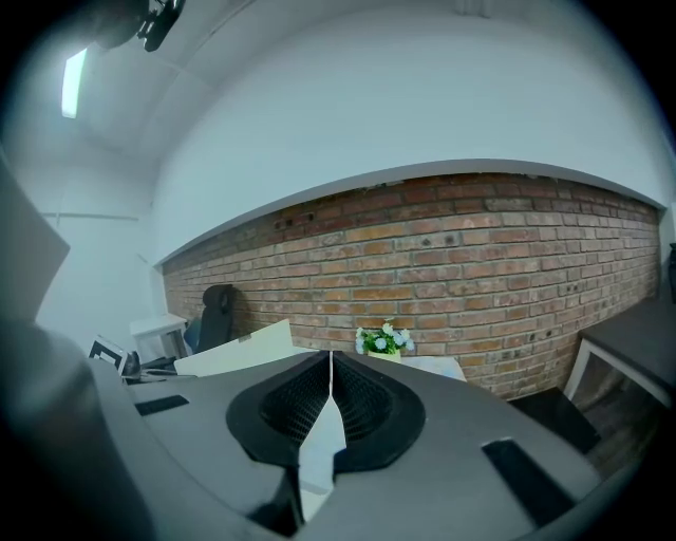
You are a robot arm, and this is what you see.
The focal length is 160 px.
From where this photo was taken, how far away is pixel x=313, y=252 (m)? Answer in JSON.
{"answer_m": 0.688}
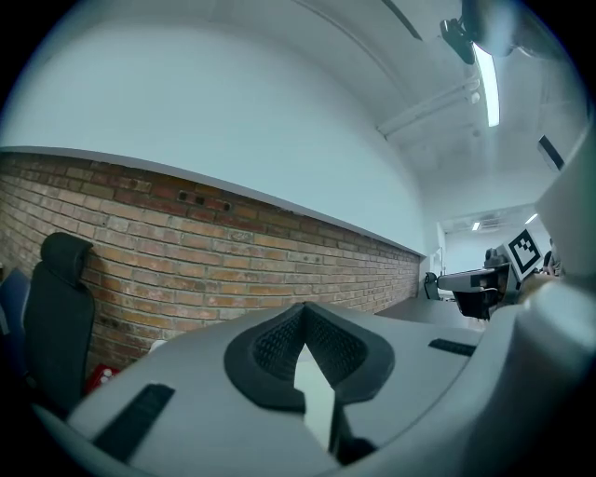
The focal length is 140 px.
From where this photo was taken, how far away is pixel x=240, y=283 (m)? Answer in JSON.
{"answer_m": 0.580}
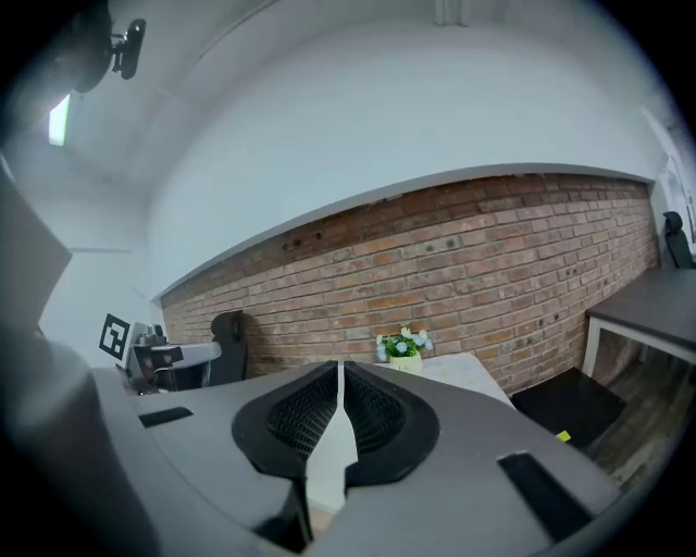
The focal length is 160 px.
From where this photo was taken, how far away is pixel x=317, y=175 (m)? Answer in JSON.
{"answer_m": 0.572}
